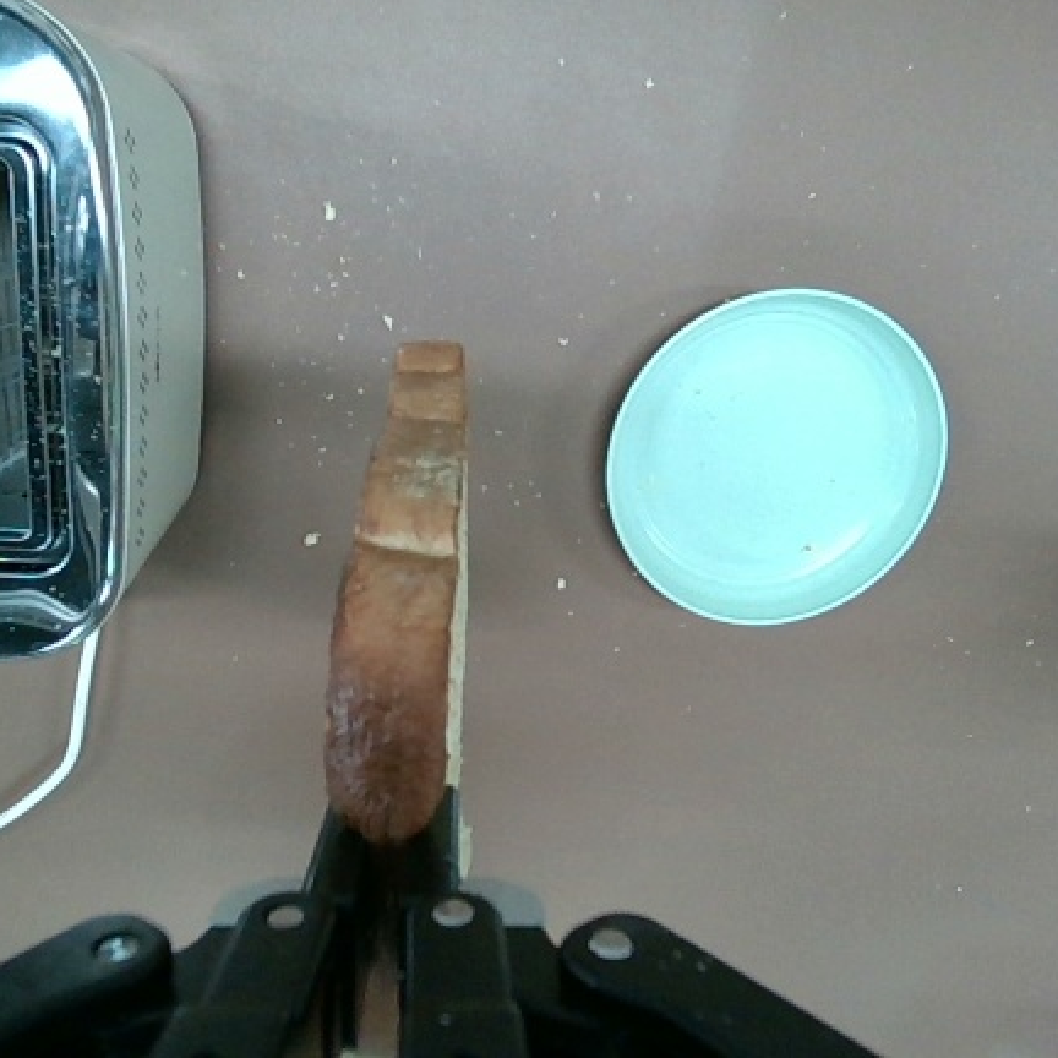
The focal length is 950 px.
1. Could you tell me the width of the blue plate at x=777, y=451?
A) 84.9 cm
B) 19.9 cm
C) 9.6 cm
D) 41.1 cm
B) 19.9 cm
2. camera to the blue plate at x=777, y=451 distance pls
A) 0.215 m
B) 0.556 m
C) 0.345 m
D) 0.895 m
B) 0.556 m
